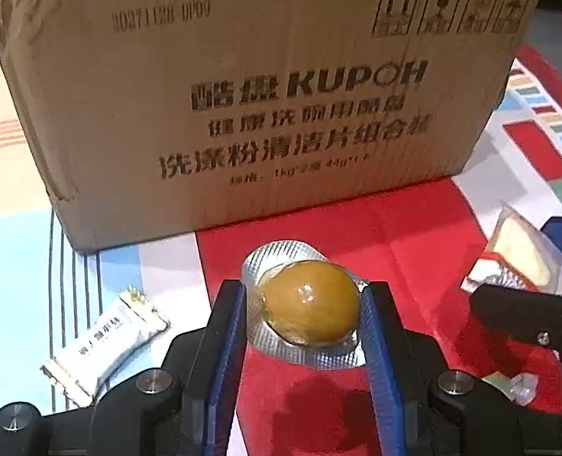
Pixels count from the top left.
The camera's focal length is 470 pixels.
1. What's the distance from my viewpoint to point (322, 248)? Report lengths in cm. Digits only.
24.0
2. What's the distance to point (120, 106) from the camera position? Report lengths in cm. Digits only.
15.9
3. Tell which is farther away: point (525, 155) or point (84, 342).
point (525, 155)
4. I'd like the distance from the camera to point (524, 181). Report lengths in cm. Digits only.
27.9
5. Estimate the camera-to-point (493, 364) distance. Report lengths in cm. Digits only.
20.3
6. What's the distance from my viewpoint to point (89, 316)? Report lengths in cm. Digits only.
20.6
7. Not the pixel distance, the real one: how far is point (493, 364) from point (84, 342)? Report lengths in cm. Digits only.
18.7
